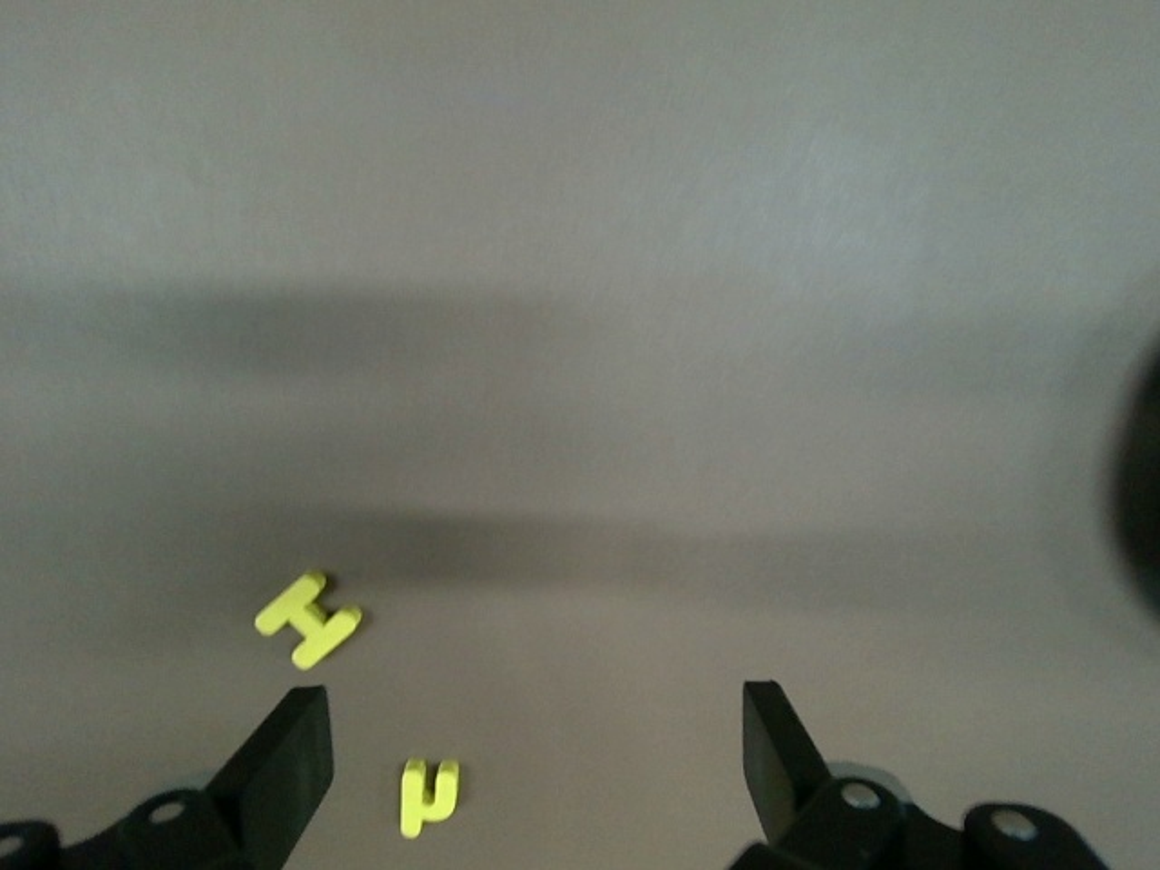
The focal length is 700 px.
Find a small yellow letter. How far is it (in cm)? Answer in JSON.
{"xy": [425, 805], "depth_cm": 29.8}
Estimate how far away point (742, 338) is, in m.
0.266
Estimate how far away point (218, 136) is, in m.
0.243
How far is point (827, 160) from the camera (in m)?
0.253
